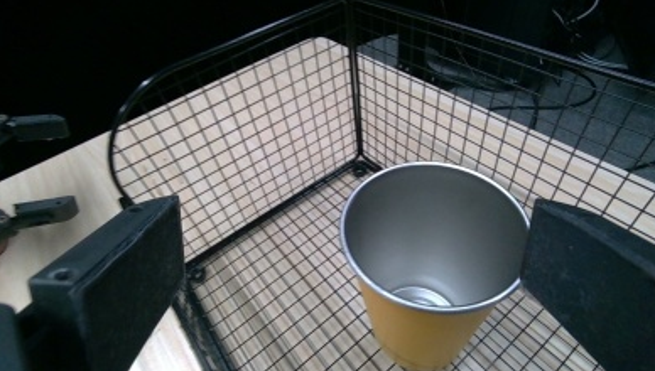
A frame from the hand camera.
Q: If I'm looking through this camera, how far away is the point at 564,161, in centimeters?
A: 34.7cm
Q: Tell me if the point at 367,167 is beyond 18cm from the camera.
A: yes
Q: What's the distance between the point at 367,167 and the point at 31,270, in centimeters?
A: 33.0cm
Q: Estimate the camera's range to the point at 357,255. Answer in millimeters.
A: 202mm
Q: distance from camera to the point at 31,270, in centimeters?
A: 32.8cm
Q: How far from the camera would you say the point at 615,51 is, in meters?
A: 1.636m
